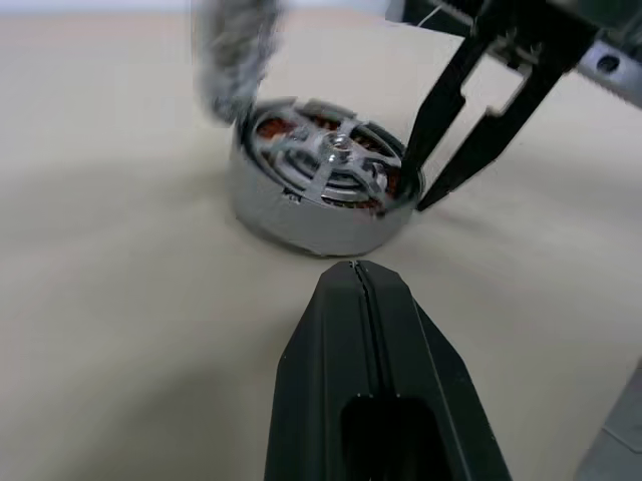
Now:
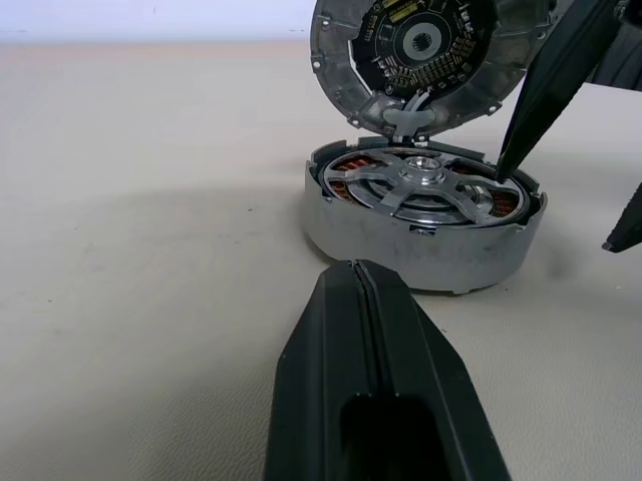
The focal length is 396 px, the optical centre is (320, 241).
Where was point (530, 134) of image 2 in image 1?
moved
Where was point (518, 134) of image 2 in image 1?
moved
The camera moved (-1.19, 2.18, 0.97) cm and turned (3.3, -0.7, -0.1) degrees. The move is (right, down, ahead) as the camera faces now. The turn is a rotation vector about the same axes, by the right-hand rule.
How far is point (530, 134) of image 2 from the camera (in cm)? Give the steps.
Match in image 1: it moved, so can't triangulate
Depth ≈ 12.8 cm
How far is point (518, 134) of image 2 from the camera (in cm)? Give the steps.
Match in image 1: it moved, so can't triangulate
Depth ≈ 12.8 cm
